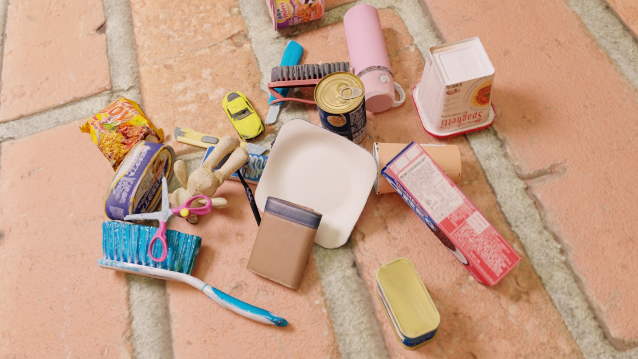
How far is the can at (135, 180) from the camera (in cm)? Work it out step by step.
Edge pixels: (155, 143), (120, 220)
Real size across the view ≈ 13.8 cm
Size in pixels = sqrt((155 - 120)^2 + (220 - 143)^2) = 85 px
Focal length ≈ 460 px
Depth = focal length * real size / size in pixels = 460 * 13.8 / 85 = 74.7 cm
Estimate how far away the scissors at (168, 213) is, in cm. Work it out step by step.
Edge pixels: (208, 197), (150, 257)
Real size across the view ≈ 12.4 cm
Size in pixels = sqrt((208 - 150)^2 + (257 - 197)^2) = 83 px
Depth = focal length * real size / size in pixels = 460 * 12.4 / 83 = 68.7 cm
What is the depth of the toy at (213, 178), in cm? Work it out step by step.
Edge pixels: (174, 162), (246, 162)
Real size across the view ≈ 11.1 cm
Size in pixels = 246 - 174 = 72 px
Depth = focal length * real size / size in pixels = 460 * 11.1 / 72 = 70.9 cm
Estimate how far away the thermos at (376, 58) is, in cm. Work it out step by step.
Edge pixels: (352, 6), (387, 109)
Real size across the view ≈ 18.9 cm
Size in pixels = sqrt((387 - 352)^2 + (109 - 6)^2) = 109 px
Depth = focal length * real size / size in pixels = 460 * 18.9 / 109 = 79.8 cm
